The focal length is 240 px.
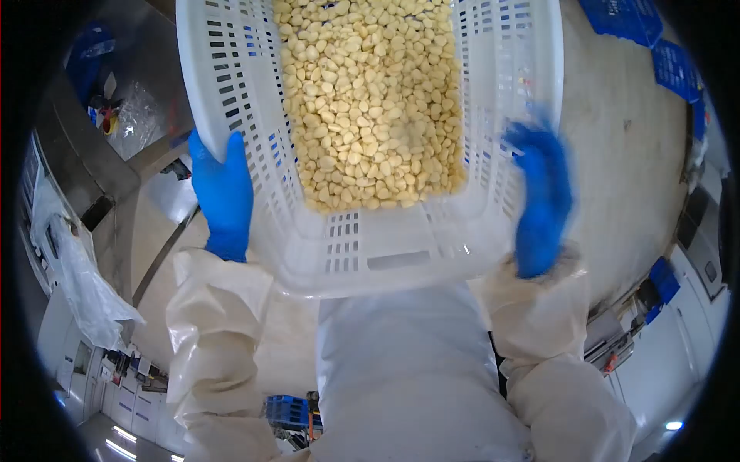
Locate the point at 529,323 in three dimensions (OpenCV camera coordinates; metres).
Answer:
(0.170, 0.100, 0.209)

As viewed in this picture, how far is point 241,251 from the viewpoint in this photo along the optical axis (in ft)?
0.71

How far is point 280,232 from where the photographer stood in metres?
0.36

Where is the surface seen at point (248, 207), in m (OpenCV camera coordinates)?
(-0.136, -0.028, 0.222)

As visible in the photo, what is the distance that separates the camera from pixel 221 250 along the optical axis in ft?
0.67

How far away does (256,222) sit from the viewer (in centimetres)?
29.0

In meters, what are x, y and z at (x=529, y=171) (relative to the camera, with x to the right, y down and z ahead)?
(0.125, -0.050, 0.159)

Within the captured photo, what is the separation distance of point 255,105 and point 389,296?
1.213 feet

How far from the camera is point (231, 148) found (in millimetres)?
209

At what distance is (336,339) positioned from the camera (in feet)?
1.34

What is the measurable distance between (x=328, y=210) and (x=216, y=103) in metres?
0.34

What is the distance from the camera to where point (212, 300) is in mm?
180

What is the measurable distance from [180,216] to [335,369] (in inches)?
40.36

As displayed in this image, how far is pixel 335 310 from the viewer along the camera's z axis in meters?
0.44

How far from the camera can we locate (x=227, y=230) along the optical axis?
20.4 cm

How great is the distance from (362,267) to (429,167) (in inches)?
9.55

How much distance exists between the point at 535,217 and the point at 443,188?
1.141ft
